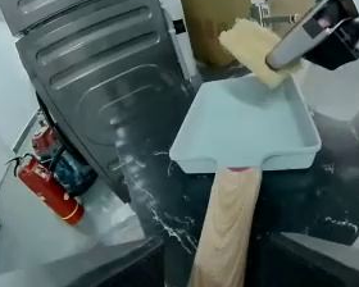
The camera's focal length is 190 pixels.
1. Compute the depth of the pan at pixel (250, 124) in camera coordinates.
approx. 271 millimetres
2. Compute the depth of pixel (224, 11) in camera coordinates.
approx. 618 millimetres
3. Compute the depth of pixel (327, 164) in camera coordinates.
approx. 173 millimetres
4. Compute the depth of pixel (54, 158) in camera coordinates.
approx. 1042 millimetres
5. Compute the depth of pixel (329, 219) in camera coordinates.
approx. 132 millimetres
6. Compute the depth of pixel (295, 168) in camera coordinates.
approx. 181 millimetres
